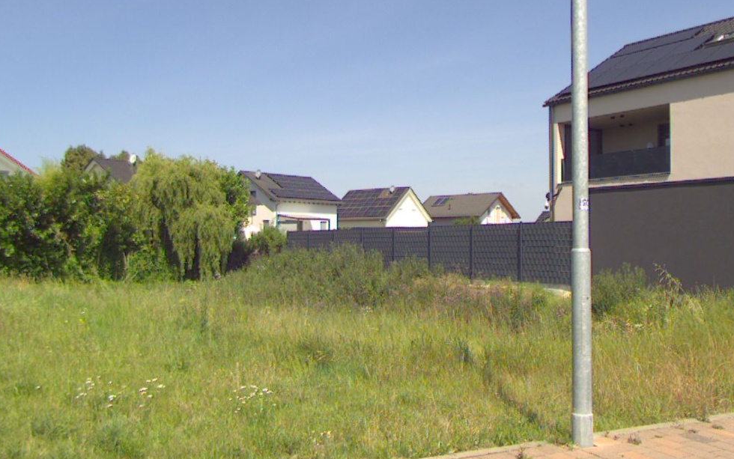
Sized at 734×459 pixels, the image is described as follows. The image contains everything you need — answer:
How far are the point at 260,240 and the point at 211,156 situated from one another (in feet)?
20.0

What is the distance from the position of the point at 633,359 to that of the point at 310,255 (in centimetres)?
2795

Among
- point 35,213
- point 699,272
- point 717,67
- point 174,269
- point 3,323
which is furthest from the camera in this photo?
point 174,269

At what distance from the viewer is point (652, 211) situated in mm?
21900

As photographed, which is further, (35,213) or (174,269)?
(174,269)

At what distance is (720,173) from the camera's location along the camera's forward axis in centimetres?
2017

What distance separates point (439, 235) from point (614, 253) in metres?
8.52

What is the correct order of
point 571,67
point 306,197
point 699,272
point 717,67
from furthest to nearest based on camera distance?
1. point 306,197
2. point 717,67
3. point 699,272
4. point 571,67

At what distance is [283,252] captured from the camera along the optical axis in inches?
1415

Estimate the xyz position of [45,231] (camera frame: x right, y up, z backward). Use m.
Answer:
(-15.96, -0.10, -36.09)

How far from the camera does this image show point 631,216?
22512mm

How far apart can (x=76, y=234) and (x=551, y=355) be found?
113 ft

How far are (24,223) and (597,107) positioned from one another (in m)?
26.2

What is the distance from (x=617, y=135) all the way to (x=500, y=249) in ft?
22.5

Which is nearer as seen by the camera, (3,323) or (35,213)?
(3,323)

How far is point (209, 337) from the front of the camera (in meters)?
8.34

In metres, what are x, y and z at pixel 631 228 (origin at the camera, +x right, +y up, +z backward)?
(7.94, 0.02, -22.49)

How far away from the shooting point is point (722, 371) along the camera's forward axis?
268 inches

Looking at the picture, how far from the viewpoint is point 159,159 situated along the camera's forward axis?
1579 inches

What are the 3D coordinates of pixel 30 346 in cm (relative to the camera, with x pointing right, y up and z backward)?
(-351, -117, -758)

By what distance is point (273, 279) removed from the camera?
30313 mm

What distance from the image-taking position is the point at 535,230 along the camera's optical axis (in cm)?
2575

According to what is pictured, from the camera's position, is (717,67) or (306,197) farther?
(306,197)
